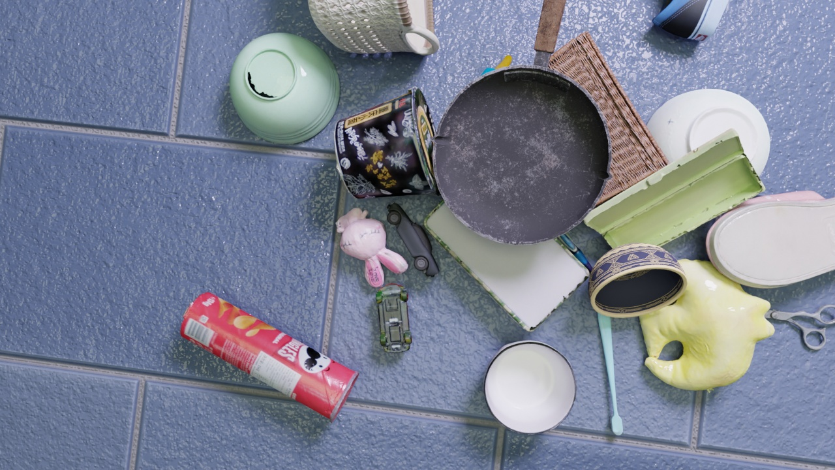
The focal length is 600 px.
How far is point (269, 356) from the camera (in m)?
0.751
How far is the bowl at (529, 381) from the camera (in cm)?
76.7
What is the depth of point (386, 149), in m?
0.702
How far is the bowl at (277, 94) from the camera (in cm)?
79.1
